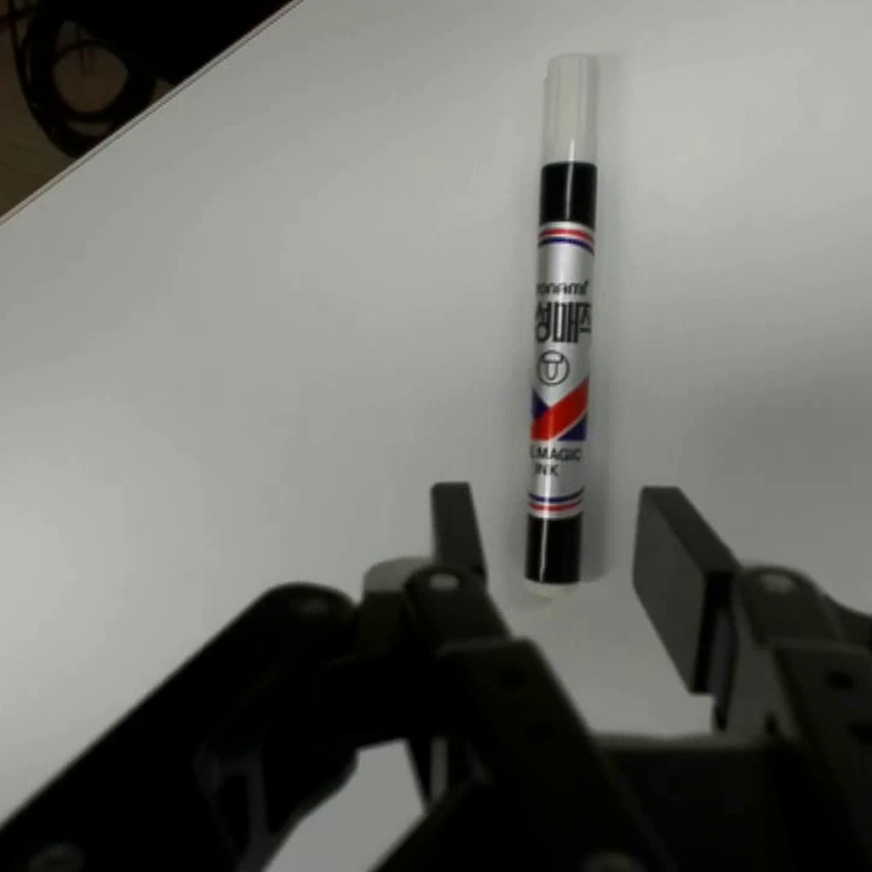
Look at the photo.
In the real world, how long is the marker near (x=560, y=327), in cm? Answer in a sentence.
I'd guess 14.6 centimeters.
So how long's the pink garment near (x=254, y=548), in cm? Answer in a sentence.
I can't find the pink garment in this picture.
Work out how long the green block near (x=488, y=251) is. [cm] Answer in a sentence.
I don't see any green block in this image.
